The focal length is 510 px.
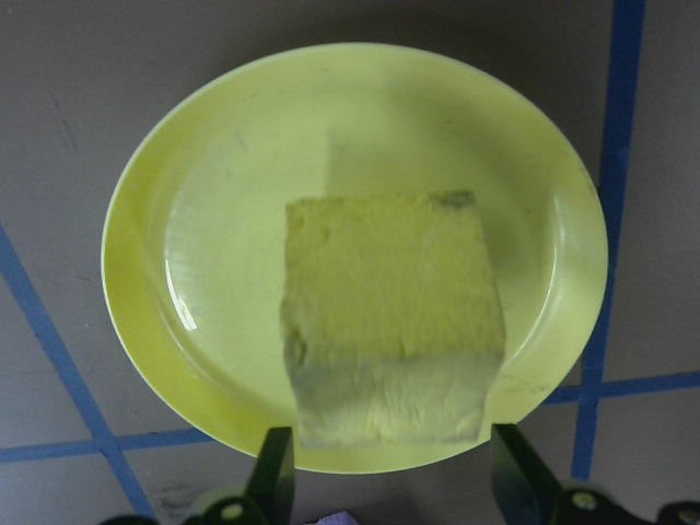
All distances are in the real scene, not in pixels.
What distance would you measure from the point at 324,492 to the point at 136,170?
195 millimetres

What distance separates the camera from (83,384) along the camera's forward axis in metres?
0.233

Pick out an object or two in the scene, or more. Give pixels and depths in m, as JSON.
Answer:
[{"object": "yellow plate", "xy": [209, 219], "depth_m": 0.190}, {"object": "yellow block", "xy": [388, 317], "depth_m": 0.137}]

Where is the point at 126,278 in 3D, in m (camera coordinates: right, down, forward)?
(-0.086, 0.006, 0.190)

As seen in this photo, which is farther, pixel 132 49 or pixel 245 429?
pixel 245 429

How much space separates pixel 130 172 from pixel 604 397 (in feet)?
0.746

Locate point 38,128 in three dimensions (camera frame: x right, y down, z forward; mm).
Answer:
(-110, -47, 176)

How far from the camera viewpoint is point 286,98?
0.167 meters

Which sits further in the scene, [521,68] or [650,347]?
[650,347]

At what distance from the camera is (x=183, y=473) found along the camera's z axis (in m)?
0.263

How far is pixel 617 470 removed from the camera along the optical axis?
0.267 metres

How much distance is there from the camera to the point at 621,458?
262 millimetres

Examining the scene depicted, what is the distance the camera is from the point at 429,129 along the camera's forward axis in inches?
6.84

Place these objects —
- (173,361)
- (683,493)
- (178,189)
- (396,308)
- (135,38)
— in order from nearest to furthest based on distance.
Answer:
(396,308) → (135,38) → (178,189) → (173,361) → (683,493)

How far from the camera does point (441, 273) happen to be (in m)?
0.137

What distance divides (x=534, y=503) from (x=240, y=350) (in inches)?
5.50

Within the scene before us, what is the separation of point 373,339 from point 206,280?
0.308 ft

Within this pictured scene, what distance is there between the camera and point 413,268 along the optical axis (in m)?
0.137
